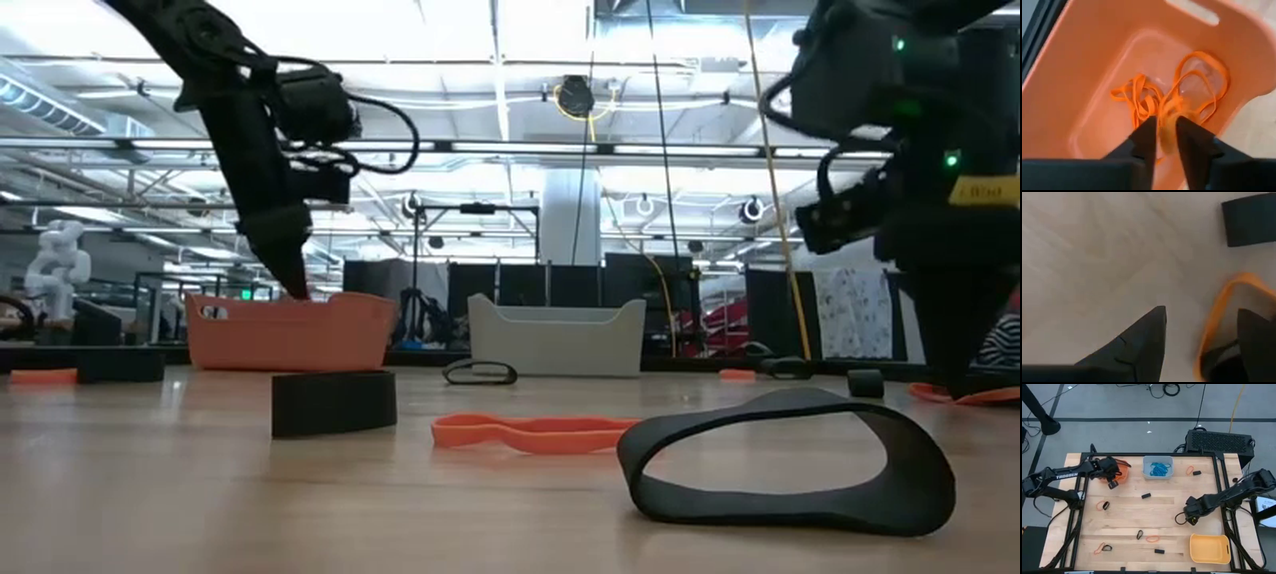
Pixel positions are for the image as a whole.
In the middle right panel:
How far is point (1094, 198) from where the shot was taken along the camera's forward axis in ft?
0.350

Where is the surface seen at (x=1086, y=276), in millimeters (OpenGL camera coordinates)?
(-29, 5, -117)

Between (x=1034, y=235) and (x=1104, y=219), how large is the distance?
1.25 inches

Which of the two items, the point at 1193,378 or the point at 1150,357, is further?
the point at 1193,378

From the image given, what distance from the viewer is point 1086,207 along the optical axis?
0.354ft

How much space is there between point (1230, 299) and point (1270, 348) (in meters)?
0.047

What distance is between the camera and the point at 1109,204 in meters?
0.107

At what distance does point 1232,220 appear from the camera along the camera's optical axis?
0.096 m

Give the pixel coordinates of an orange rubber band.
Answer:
(1228, 315)

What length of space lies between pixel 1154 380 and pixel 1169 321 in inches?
1.68

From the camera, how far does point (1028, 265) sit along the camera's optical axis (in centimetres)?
11.7

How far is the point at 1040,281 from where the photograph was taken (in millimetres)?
119

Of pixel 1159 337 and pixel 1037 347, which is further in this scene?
pixel 1037 347

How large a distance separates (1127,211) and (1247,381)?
0.324 ft

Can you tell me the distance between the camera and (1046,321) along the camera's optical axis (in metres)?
0.124

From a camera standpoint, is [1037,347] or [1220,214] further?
[1037,347]

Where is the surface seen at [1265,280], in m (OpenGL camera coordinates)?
(0.058, 0.003, -0.113)

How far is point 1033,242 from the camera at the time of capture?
11.4 cm
